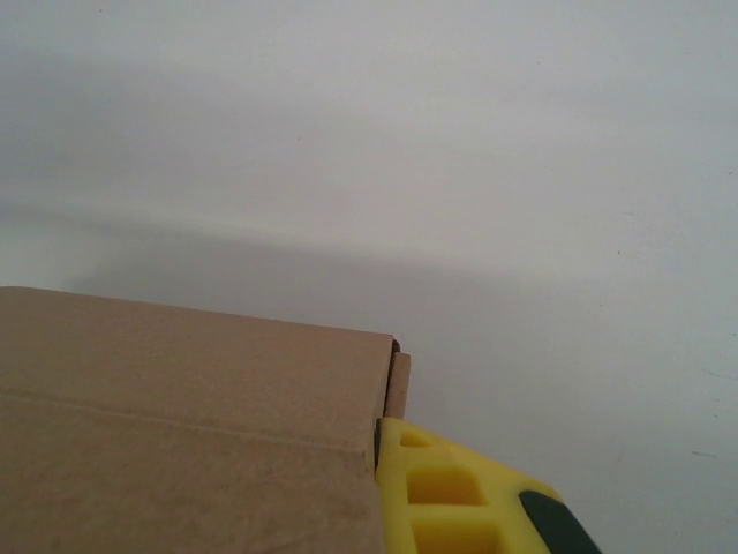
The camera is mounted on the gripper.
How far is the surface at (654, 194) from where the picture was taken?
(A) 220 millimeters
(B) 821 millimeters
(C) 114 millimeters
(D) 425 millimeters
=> A
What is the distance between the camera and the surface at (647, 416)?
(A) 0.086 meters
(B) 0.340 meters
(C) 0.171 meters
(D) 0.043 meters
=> C
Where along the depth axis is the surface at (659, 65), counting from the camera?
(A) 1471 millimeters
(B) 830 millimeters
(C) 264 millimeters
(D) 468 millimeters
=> C
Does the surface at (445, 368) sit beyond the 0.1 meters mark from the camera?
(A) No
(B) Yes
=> B
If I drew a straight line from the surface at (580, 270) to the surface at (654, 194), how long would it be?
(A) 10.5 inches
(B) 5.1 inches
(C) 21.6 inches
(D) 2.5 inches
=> D
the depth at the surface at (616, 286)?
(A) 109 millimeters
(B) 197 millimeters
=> B
